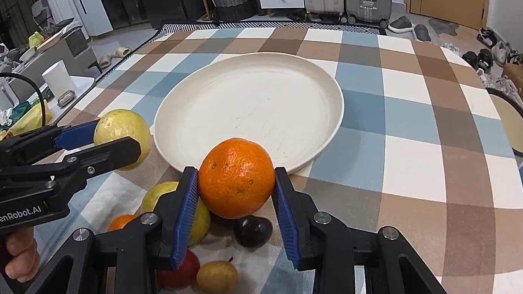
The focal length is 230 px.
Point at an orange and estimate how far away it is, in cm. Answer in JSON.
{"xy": [237, 171], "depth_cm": 10.3}
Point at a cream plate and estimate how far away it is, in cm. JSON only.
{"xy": [281, 102], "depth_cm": 25.2}
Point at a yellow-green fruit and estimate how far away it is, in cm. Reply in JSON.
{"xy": [121, 123], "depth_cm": 15.3}
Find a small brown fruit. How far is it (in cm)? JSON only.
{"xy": [218, 277], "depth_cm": 11.8}
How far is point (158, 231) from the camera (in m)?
0.07
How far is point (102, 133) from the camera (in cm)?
14.8
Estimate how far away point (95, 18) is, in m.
2.63
